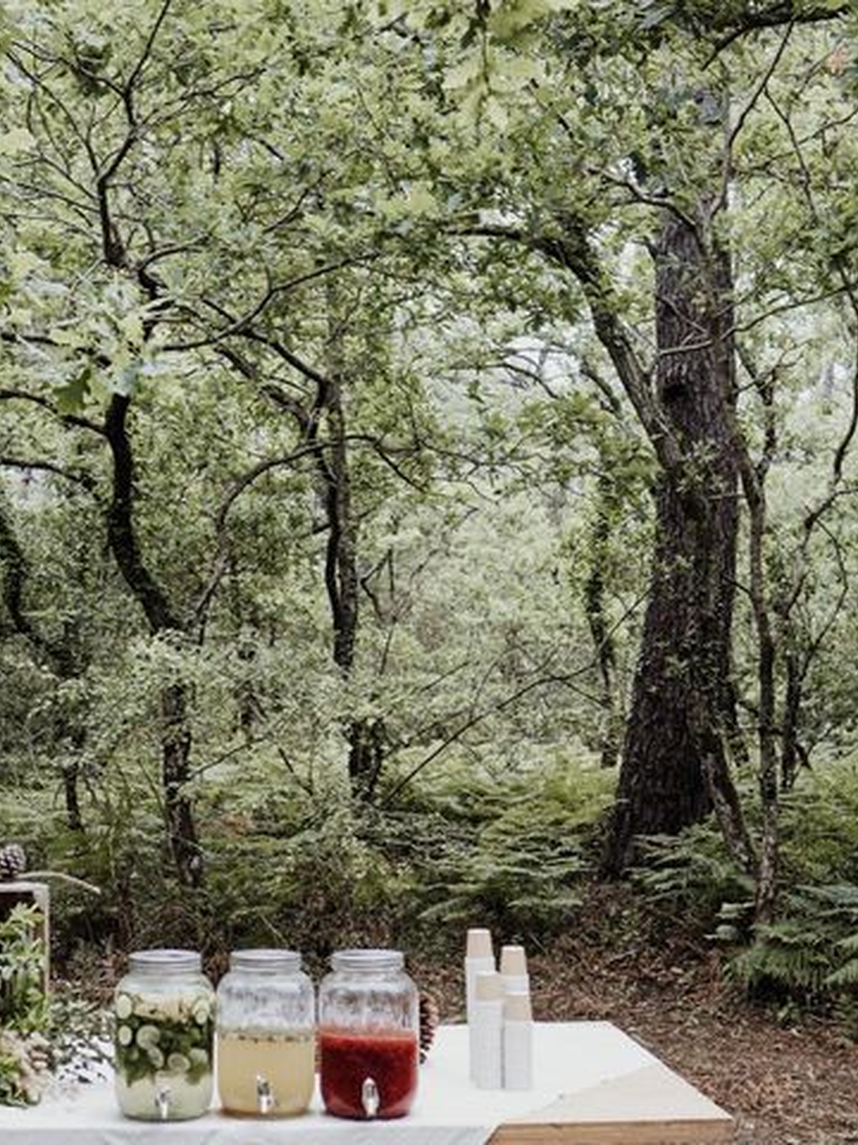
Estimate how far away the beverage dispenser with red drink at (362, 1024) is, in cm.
253.7
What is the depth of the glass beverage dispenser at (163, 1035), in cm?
252.7
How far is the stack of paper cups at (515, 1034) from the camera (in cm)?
275.0
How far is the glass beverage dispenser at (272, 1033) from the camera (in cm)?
253.9
